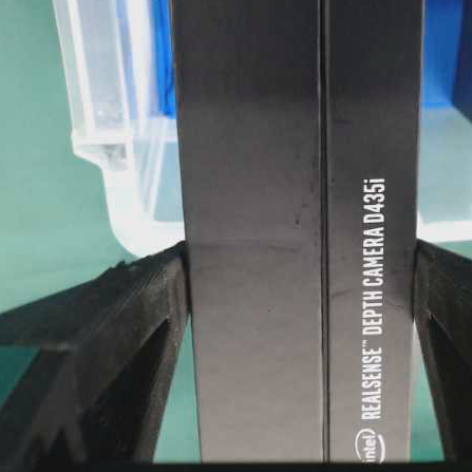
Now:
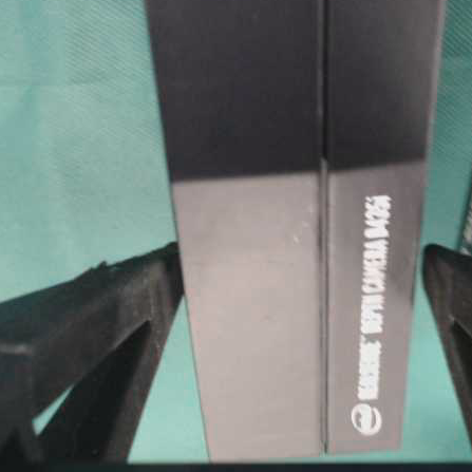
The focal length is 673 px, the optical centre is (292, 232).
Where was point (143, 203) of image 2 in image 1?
hidden
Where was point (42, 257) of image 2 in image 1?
hidden
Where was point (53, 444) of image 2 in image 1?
on the gripper
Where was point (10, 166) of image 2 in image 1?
hidden
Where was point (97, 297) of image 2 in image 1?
on the gripper
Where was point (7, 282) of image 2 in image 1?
hidden
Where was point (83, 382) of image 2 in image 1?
on the gripper
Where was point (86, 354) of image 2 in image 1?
on the gripper
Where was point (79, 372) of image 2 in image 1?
on the gripper
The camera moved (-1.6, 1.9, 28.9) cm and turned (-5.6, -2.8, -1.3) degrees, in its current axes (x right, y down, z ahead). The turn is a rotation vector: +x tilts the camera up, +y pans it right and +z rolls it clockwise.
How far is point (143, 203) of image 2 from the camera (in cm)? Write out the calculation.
Match in image 1: hidden, so can't triangulate
Depth by eye ≈ 23.7 cm
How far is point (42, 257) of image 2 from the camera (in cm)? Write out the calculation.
Match in image 1: hidden, so can't triangulate
Depth by eye ≈ 24.6 cm
